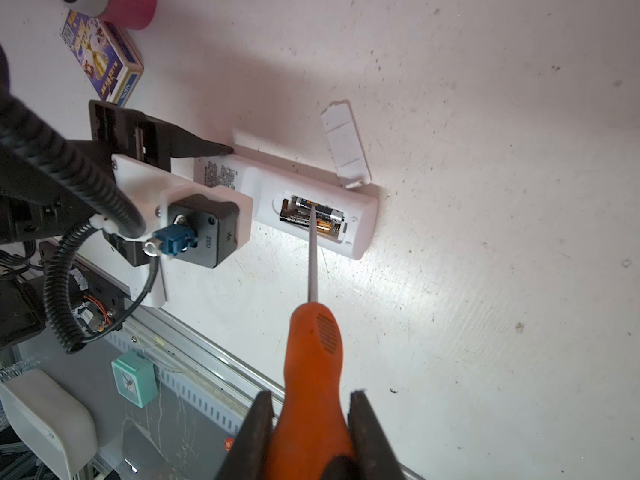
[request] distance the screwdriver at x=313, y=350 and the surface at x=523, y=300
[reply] 188 millimeters
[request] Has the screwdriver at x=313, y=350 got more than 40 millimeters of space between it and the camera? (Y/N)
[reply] Y
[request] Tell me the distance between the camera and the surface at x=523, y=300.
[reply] 210 millimeters
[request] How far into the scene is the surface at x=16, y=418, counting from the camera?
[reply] 613 millimeters
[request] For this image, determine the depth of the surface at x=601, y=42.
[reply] 161 millimeters
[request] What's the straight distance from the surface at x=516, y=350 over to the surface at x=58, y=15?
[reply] 551 millimeters
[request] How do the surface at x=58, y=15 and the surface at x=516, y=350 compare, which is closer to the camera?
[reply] the surface at x=516, y=350
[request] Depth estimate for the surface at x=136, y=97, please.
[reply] 303 millimeters
